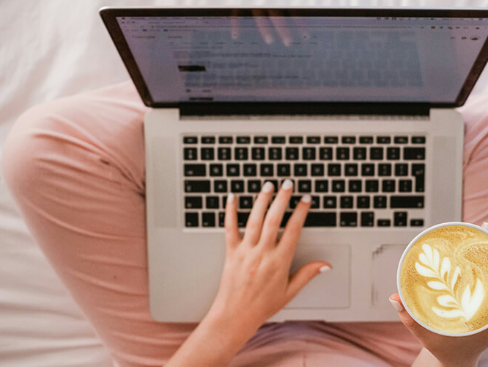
Input: what is distance of the coffee cup located at (x=459, y=277) to the camera
(Unit: inches) A rough figure will do.
Output: Depth: 18 inches.
Input: What's the straight distance from the laptop keyboard located at (x=311, y=172) over to the coffee cup located at (x=459, y=277) in inches? A rough figure will do.
Output: Roughly 9 inches in a straight line.
Input: If I'm looking through this camera, how far away is the surface at (x=196, y=179) in inches? A rough figure will do.
Output: Looks like 24 inches.
Input: Where along the depth axis is the surface at (x=245, y=310), counting from the camera in inches? A rough figure will do.
Output: Depth: 24 inches.
Input: The laptop keyboard located at (x=311, y=172) is how far from the camera in inches? A rough figure will do.
Output: That's 24 inches.
Input: What distance separates the laptop screen located at (x=304, y=56) from the camera in inches? A rough figure will do.
Output: Roughly 22 inches from the viewpoint.
Input: Looking at this photo, what's the depth of the laptop located at (x=302, y=133) in inches? A rough figure will do.
Output: 24 inches or so.
Input: What's the camera depth reading for the surface at (x=44, y=179) in inches? A rough figure will do.
Output: Close to 23 inches.
